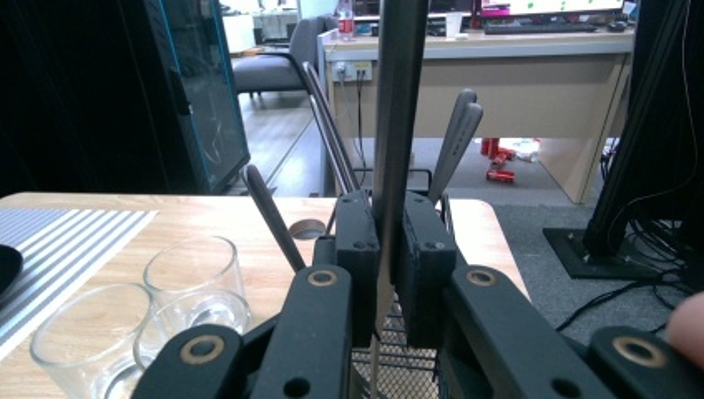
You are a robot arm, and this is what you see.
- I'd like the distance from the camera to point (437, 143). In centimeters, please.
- 242.1 centimeters
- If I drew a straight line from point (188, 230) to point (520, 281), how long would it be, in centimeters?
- 42.0 centimeters
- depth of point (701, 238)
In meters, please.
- 1.093 meters
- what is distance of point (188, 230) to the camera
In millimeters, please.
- 494 millimeters
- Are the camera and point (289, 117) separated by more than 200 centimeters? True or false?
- true
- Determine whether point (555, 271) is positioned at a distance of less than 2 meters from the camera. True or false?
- true
